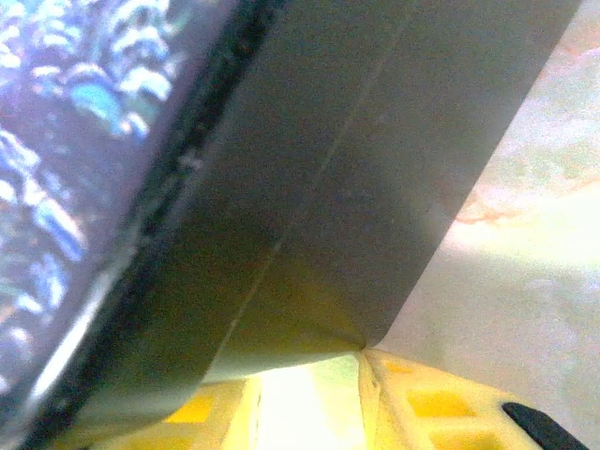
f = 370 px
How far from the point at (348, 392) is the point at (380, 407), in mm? Around 33 mm.
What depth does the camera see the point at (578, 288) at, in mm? It's roughly 79 mm from the lens.
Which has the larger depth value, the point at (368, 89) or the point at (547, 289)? The point at (547, 289) is further.
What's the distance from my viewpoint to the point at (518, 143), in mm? I'd estimate 91 mm.
